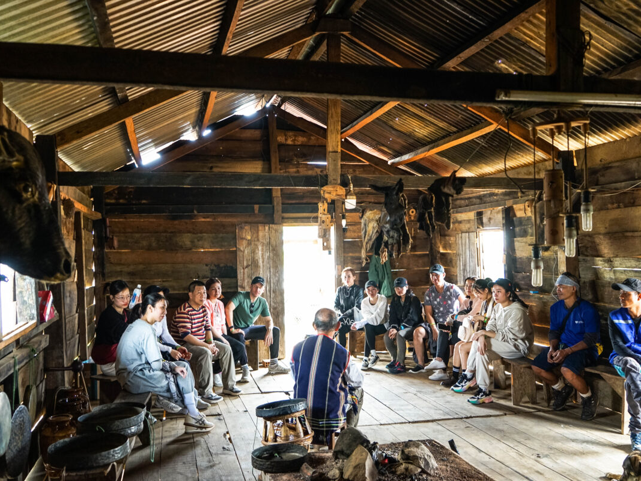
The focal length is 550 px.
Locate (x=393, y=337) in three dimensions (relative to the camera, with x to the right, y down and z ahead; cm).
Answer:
(112, 147, 838)

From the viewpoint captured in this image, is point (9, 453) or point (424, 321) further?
point (424, 321)

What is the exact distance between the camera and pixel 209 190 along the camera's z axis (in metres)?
9.31

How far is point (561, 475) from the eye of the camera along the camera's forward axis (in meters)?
4.25

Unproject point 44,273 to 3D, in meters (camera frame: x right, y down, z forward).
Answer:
(-0.90, 0.11, 1.80)

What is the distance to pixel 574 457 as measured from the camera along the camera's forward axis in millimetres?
4646

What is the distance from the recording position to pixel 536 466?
4.43m

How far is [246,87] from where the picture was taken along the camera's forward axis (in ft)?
10.00

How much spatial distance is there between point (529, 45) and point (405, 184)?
80.4 inches

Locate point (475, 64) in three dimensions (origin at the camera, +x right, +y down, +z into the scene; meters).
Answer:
(1.66, -1.88, 5.87)

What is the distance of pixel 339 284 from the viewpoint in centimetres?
990

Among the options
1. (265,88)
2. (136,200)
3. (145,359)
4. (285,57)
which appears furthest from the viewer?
(136,200)

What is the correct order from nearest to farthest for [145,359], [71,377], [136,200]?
1. [145,359]
2. [71,377]
3. [136,200]

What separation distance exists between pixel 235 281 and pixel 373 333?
2500mm

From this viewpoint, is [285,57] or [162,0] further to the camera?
[285,57]

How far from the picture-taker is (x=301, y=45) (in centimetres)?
690

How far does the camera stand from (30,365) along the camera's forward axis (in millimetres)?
4611

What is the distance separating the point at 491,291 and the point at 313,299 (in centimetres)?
768

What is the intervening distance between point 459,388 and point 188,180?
4171 millimetres

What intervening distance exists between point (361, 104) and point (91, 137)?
3.63 meters

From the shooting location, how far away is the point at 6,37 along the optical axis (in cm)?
330

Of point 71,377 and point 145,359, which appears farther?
point 71,377

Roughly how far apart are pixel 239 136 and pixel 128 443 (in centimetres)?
678
